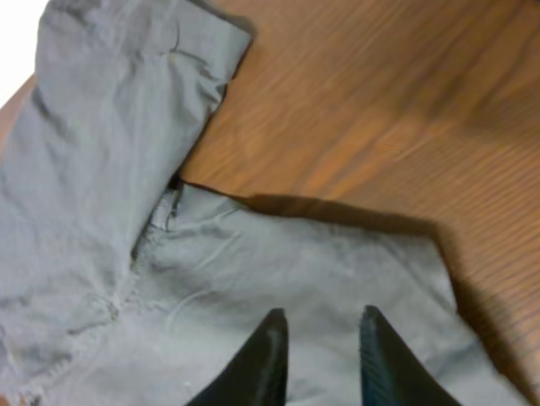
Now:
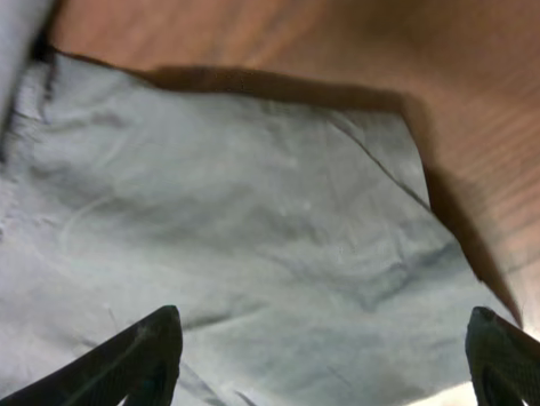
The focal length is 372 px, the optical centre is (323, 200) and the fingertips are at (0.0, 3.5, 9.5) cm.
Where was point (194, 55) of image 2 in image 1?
[284, 189]
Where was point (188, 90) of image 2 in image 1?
[276, 214]
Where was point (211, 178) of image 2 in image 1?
[287, 281]
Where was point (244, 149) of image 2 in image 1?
[314, 260]
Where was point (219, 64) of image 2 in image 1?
[303, 196]
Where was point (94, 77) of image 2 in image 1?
[207, 200]
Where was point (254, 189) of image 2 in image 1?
[319, 291]
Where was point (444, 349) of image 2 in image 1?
out of view
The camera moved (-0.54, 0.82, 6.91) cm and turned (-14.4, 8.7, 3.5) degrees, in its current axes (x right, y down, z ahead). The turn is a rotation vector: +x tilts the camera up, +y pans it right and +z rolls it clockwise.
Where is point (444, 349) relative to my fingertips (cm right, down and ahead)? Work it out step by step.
Match in image 1: out of view, so can't triangulate
Depth ≈ 21.0 cm
Right of the camera = (x − centre x) × depth ÷ focal length = (444 − 323) × 21.0 ÷ 372 = 6.8 cm
Down from the camera = (y − centre y) × depth ÷ focal length = (349 − 200) × 21.0 ÷ 372 = 8.4 cm
From the fingertips = (right, down, depth) − fingertips = (6.8, 8.4, 21.0) − (0.0, 3.5, 9.5) = (6.8, 4.9, 11.5) cm
Would closing now pinch that exact spot? no
